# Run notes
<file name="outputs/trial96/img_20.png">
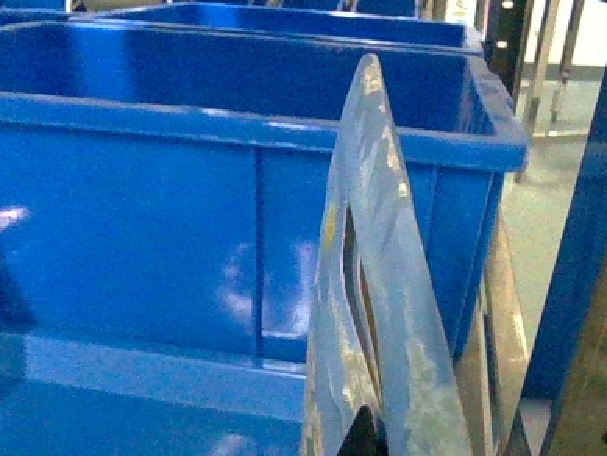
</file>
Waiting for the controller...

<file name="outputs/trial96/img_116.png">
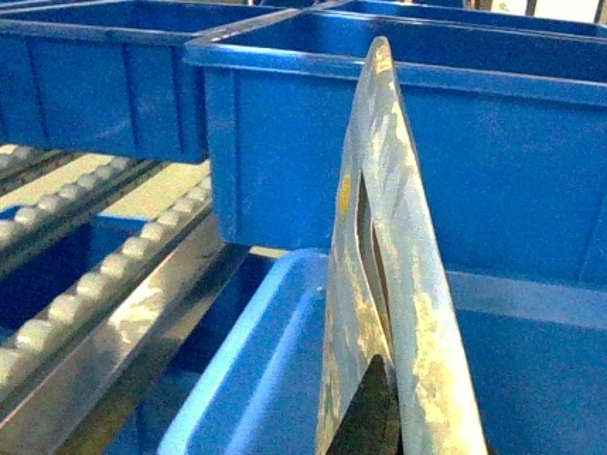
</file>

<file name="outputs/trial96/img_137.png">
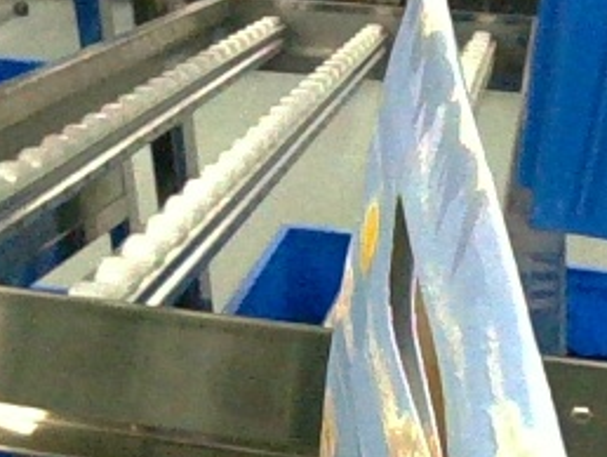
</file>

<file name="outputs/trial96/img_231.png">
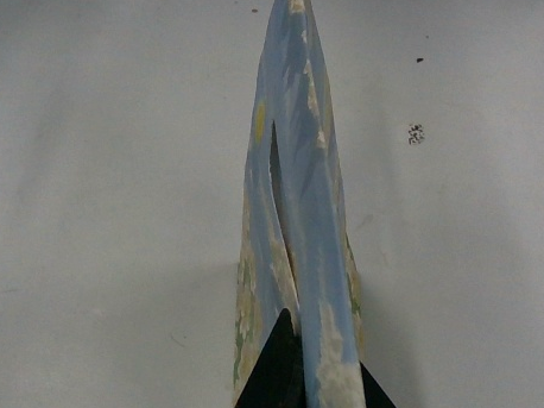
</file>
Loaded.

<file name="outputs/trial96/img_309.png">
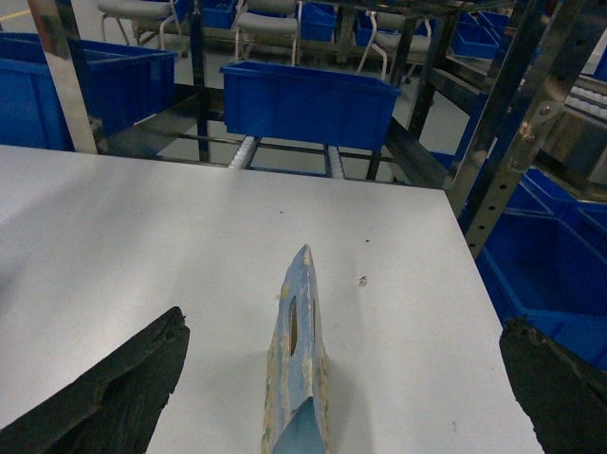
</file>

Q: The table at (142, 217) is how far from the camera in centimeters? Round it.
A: 51 centimetres
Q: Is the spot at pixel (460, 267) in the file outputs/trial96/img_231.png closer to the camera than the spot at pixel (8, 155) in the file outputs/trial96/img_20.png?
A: yes
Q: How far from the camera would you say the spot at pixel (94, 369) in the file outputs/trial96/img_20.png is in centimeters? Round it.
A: 40 centimetres
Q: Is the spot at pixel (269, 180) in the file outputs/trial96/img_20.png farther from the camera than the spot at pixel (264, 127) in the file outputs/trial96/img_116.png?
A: no
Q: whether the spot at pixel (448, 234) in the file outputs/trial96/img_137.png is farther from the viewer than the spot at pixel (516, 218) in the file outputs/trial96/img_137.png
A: no
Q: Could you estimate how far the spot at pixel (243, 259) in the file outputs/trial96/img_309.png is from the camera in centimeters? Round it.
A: 47 centimetres
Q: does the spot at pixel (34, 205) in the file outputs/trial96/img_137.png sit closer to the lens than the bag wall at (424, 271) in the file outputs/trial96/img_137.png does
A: no
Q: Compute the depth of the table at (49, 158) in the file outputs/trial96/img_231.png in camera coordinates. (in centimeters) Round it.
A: 26 centimetres
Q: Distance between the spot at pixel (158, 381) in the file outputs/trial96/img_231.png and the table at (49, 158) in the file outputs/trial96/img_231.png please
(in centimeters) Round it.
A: 14 centimetres
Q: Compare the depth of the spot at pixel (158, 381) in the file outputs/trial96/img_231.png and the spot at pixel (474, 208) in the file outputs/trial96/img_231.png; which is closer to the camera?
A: the spot at pixel (158, 381) in the file outputs/trial96/img_231.png
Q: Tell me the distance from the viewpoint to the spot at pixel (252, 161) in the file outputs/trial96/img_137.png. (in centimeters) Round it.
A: 80 centimetres
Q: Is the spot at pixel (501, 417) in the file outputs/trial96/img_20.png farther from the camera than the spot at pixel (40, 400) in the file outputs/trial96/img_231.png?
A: yes
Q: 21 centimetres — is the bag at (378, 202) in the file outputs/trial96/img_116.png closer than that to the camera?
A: yes
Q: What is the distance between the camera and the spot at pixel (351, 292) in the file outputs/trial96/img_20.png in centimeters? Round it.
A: 13 centimetres
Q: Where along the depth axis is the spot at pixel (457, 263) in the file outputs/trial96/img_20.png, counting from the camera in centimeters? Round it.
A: 35 centimetres
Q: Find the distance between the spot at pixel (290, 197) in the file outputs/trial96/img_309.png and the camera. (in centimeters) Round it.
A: 58 centimetres
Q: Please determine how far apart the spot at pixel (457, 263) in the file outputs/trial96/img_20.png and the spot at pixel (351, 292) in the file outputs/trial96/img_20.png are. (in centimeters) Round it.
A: 24 centimetres
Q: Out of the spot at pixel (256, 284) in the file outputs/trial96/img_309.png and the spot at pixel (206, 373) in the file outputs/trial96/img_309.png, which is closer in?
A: the spot at pixel (206, 373) in the file outputs/trial96/img_309.png
